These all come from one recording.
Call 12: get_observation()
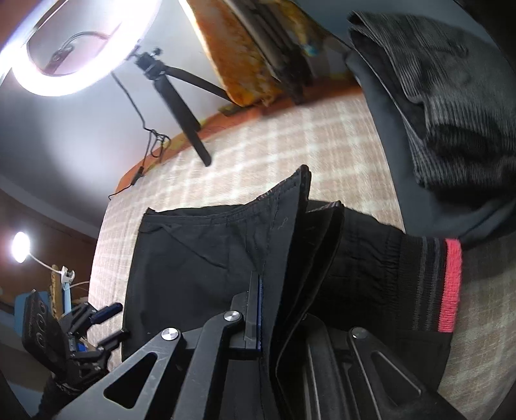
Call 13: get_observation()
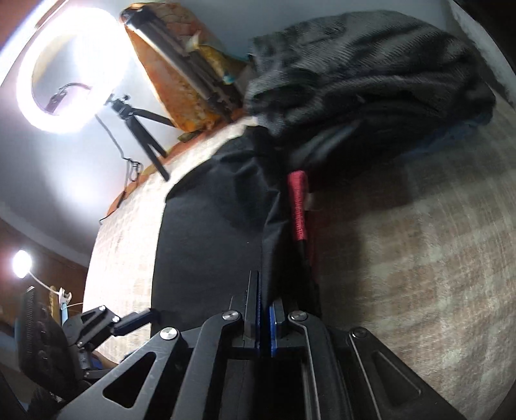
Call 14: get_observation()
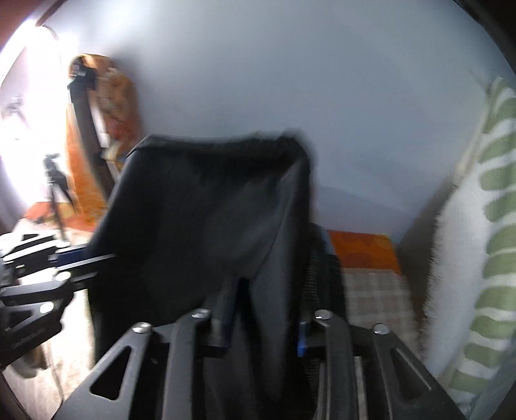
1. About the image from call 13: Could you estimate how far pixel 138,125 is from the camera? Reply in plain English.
About 30.8 cm from the camera.
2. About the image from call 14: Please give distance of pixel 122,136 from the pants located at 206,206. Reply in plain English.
That's roughly 19.4 cm.
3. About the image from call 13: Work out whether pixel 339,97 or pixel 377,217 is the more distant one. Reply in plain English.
Pixel 377,217.
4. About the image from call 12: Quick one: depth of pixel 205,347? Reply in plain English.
5.8 cm.
